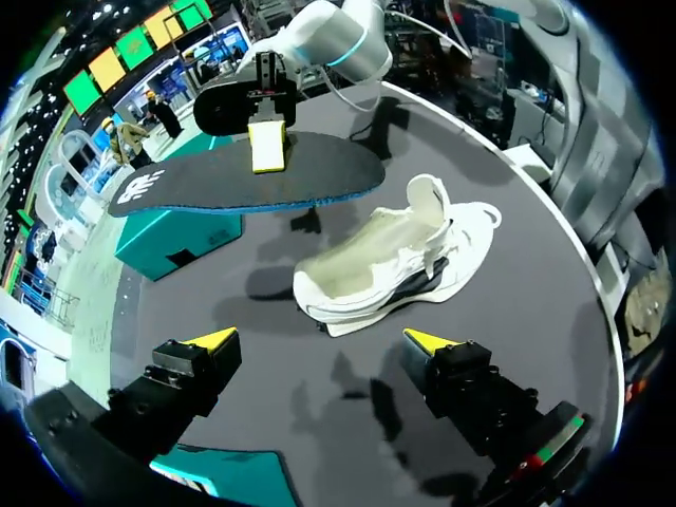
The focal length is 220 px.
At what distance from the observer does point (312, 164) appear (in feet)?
0.484

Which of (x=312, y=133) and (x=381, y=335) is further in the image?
(x=381, y=335)

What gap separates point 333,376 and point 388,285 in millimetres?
148

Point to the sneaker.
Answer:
(391, 269)

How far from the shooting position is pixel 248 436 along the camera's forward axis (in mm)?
230

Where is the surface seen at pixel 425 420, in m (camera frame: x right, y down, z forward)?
(0.117, 0.210, 0.202)

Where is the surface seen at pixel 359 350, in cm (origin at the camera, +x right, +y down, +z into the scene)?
(3.7, 12.7, 27.3)

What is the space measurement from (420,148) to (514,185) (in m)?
0.233

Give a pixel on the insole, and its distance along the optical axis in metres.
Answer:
(244,180), 0.136 metres

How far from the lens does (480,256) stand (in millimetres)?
251

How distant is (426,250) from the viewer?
210 mm

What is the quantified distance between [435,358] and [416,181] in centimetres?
15.3

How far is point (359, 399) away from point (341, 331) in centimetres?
9.7

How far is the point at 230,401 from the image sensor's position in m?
0.265

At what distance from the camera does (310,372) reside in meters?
0.271

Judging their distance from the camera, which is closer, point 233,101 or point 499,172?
point 233,101

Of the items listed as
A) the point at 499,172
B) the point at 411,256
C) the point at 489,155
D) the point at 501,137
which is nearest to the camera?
the point at 411,256

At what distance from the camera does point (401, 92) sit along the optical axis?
0.647 m

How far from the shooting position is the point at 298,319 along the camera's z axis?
0.314m
